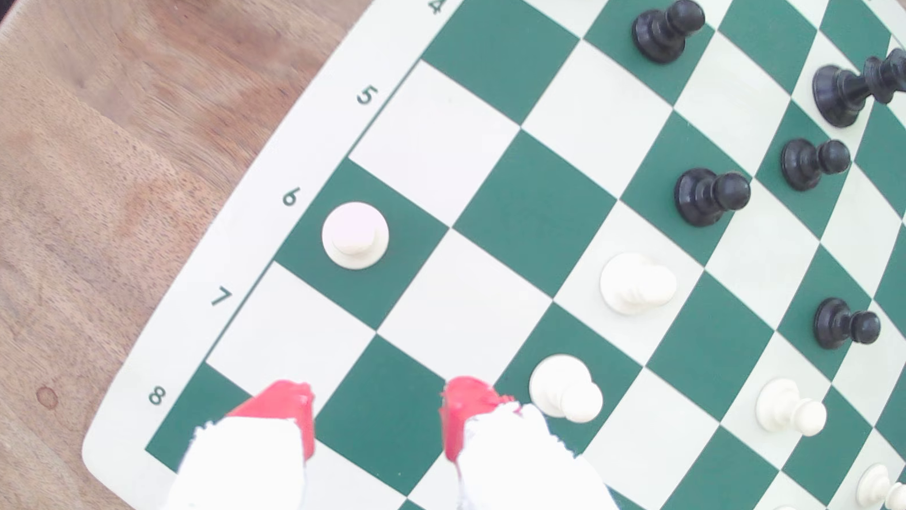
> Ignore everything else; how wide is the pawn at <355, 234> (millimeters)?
19mm
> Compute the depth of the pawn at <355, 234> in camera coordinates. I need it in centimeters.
19.9cm
